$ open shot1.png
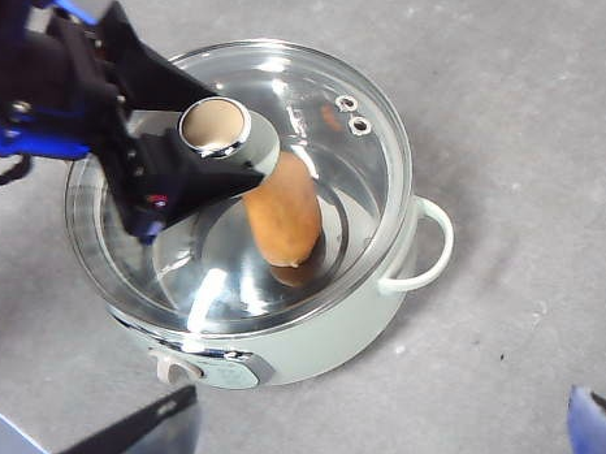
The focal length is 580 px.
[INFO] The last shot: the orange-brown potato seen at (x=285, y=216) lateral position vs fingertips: 73 millimeters to the left
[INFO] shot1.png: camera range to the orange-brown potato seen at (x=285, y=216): 429 millimeters
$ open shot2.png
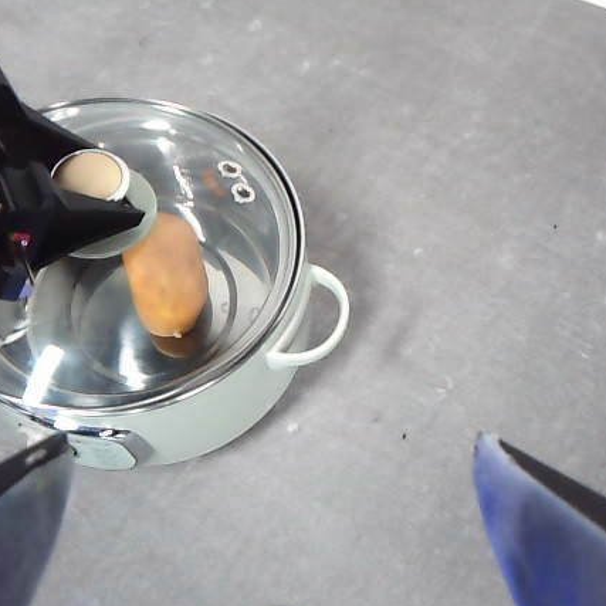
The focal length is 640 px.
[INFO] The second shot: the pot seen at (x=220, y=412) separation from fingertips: 280 millimeters
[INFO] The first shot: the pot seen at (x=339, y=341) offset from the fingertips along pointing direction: 263 millimeters
